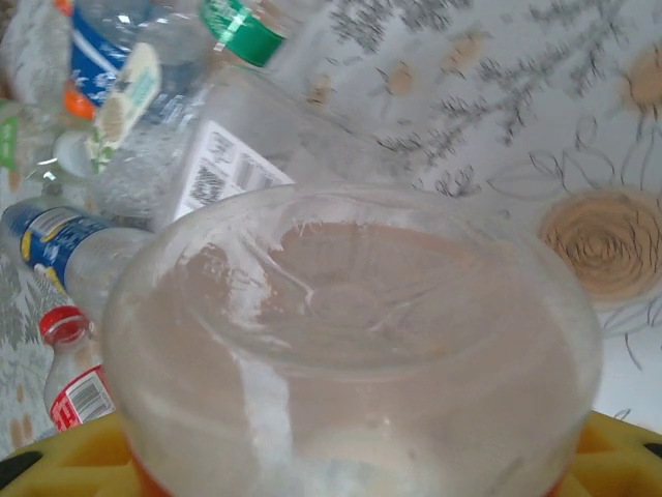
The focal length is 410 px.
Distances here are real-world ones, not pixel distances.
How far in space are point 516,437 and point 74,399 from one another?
0.878 ft

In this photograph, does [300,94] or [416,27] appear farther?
[300,94]

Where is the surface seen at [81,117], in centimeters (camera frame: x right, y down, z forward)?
(-19.3, -10.0, 30.5)

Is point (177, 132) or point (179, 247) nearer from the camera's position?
point (179, 247)

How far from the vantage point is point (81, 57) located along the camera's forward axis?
0.223m

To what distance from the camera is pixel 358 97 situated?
189mm

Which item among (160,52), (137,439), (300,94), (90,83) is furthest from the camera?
(90,83)

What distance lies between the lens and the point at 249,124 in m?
0.160

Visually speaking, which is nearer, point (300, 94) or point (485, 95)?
point (485, 95)

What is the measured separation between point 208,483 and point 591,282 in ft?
0.441

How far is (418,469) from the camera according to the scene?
0.208 ft

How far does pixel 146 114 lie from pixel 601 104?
190mm

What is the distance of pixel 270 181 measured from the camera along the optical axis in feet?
0.501

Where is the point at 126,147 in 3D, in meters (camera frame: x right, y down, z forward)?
(-0.105, -0.051, 0.204)

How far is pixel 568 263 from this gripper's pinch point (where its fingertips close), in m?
0.098

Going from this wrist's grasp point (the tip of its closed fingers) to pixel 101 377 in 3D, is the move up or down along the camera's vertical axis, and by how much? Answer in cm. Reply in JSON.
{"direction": "down", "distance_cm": 4.6}

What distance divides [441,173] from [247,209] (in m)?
0.081

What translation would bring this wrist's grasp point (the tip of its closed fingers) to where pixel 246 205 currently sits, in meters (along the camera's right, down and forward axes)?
(-0.031, -0.050, 0.045)

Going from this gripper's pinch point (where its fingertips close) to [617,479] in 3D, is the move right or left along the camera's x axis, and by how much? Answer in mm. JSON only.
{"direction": "right", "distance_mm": 37}

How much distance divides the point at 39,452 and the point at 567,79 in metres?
0.175

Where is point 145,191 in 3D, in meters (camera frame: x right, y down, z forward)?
(-0.106, -0.032, 0.225)

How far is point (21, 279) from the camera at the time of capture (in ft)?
1.472

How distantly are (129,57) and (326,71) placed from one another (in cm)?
9.8

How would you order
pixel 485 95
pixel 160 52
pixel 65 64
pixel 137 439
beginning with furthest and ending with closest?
pixel 65 64, pixel 160 52, pixel 485 95, pixel 137 439

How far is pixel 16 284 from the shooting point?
45.8 centimetres

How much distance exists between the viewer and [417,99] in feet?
0.565

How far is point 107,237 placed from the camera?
24.2cm
